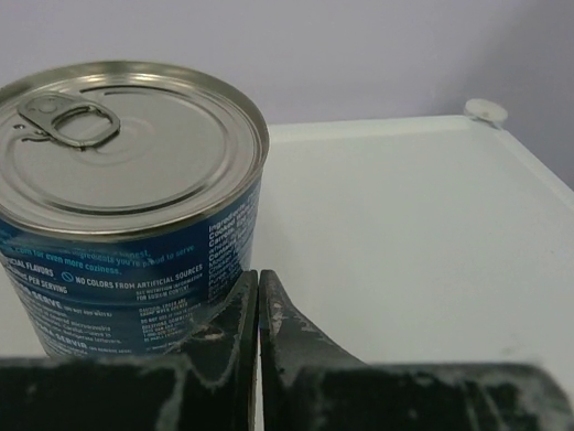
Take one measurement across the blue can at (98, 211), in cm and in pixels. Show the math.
Physical size ≈ 8.4 cm
Edges: (0, 259), (266, 130)
Size in the image = √((266 - 0)² + (259 - 130)²) = 296 px
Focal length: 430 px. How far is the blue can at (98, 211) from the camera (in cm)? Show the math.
Depth = focal length · physical size / size in the image = 430 · 8.4 / 296 = 12.2 cm
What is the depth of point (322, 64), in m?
0.341
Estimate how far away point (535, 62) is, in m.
0.408
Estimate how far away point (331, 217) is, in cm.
26.1
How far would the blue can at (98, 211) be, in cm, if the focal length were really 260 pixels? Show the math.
Depth = focal length · physical size / size in the image = 260 · 8.4 / 296 = 7.4 cm
